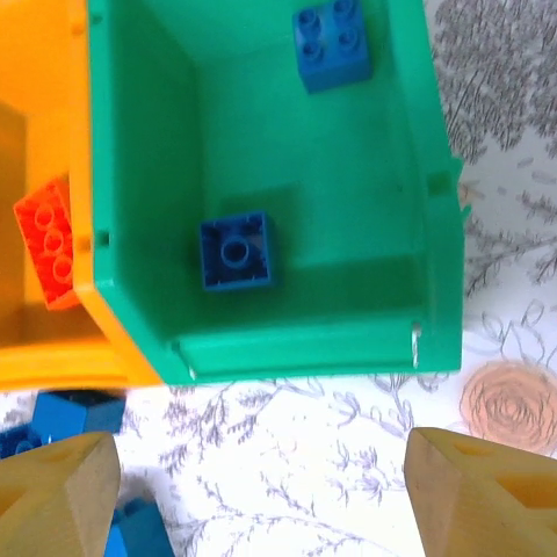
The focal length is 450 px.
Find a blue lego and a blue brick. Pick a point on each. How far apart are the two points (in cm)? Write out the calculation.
Blue lego: pixel (334, 58), depth ~ 20.2 cm
Blue brick: pixel (65, 414), depth ~ 21.7 cm
Difference across the image ~ 20.7 cm
Depth difference = 21.7 - 20.2 = 1.5 cm
Total distance = sqrt(difference across the image**2 + depth difference**2) = sqrt(20.7**2 + 1.5**2) = 20.8 cm
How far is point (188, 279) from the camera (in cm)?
20.7
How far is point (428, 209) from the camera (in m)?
0.127
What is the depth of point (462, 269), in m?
0.131
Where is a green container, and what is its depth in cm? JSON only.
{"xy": [210, 130], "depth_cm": 23.8}
